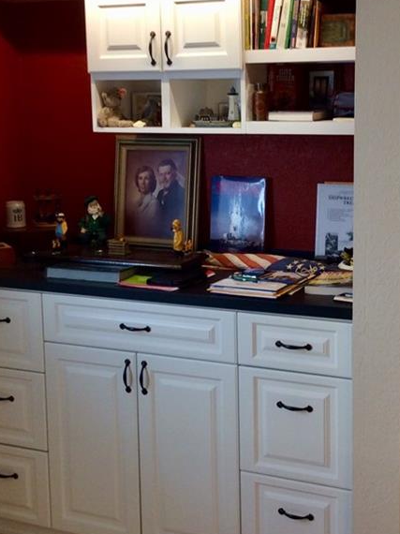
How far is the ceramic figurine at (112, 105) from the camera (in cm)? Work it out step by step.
Edge pixels: (115, 87), (115, 127)
Real size ≈ 13.7 cm
Size in the image = 127 − 87 = 40 px
Focal length ≈ 880 px
Depth = focal length × real size ÷ size in the image = 880 × 13.7 ÷ 40 = 301.4 cm
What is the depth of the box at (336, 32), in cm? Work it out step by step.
Edge pixels: (319, 30), (355, 30)
Real size ≈ 11.1 cm
Size in the image = 355 − 319 = 36 px
Depth = focal length × real size ÷ size in the image = 880 × 11.1 ÷ 36 = 271.3 cm
